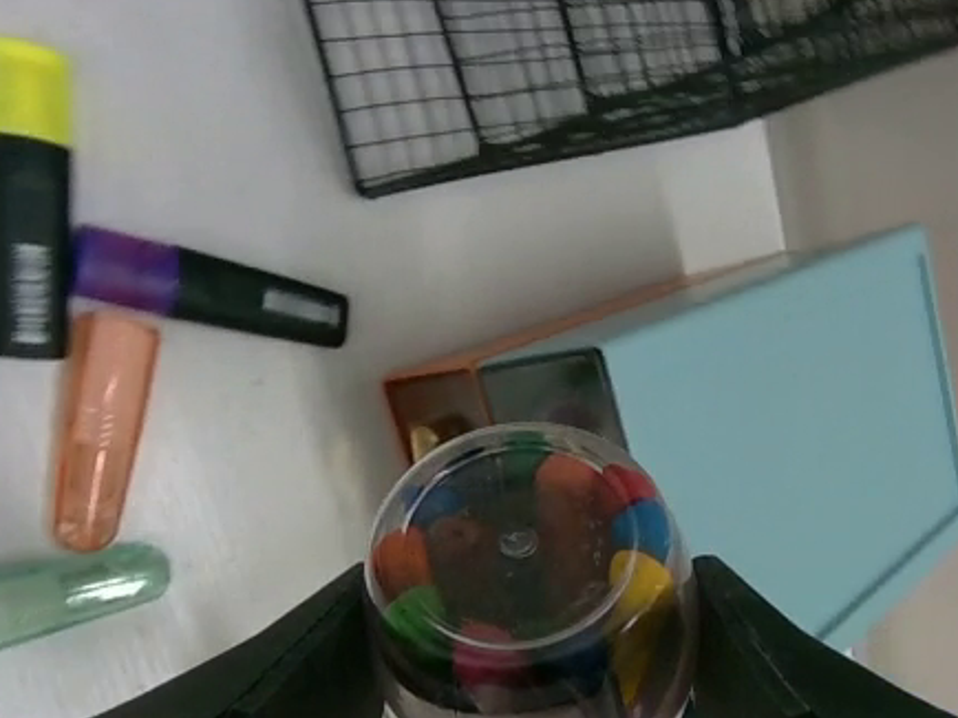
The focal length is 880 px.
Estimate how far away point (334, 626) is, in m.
0.113
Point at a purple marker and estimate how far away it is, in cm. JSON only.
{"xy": [118, 268], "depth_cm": 30.3}
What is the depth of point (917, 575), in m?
0.413
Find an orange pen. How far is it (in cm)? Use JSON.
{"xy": [113, 345], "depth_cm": 30.4}
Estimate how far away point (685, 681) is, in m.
0.128
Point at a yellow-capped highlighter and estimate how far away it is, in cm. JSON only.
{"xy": [25, 76], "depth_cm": 28.5}
